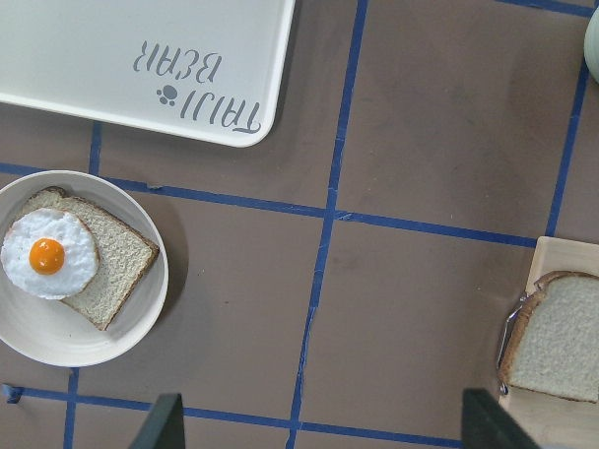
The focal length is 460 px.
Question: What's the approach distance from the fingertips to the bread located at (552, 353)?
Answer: 0.31 m

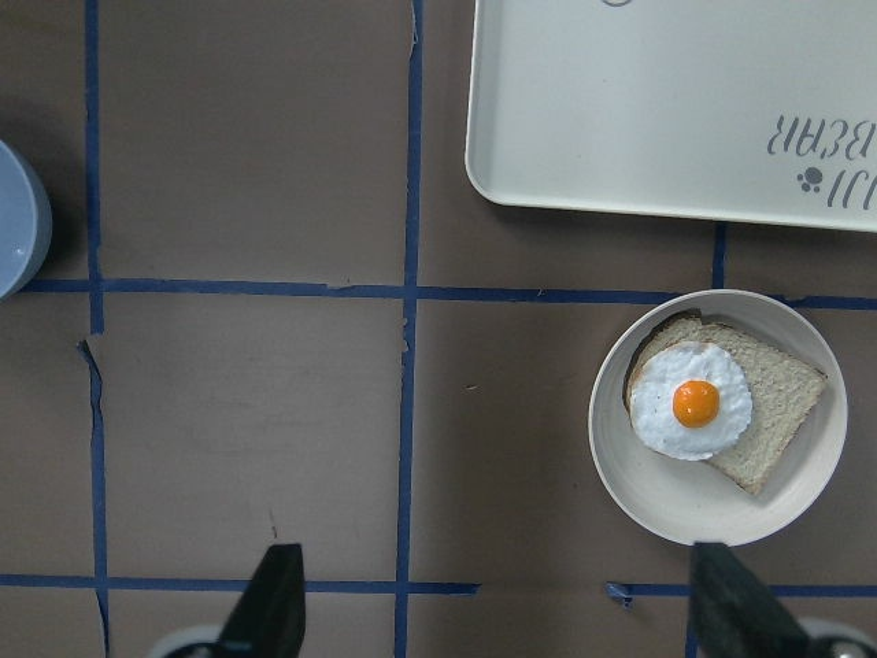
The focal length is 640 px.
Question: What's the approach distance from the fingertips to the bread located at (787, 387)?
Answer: 0.33 m

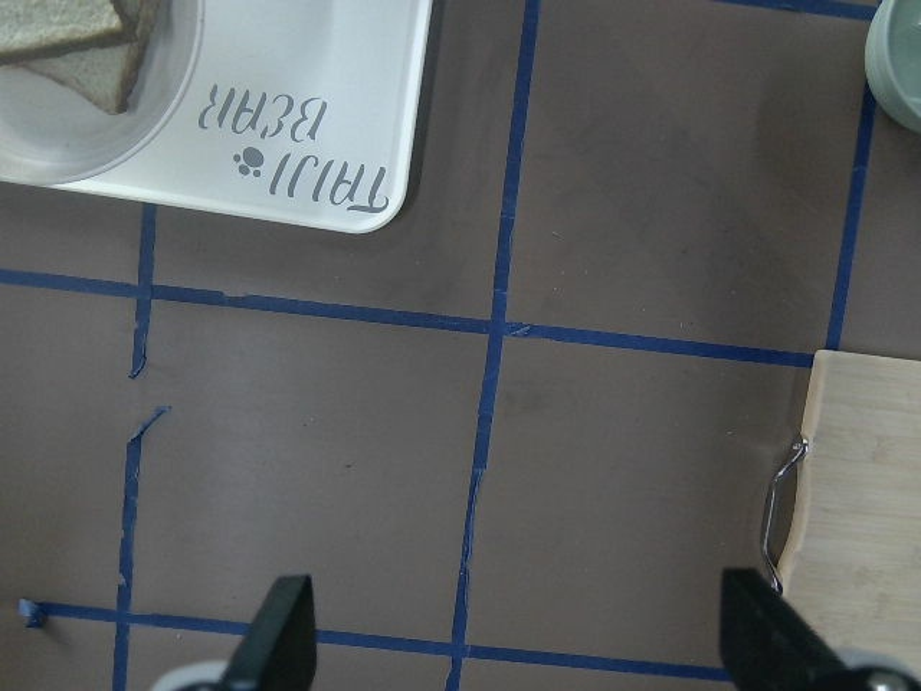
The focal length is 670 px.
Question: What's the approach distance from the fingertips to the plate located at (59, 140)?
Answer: 0.28 m

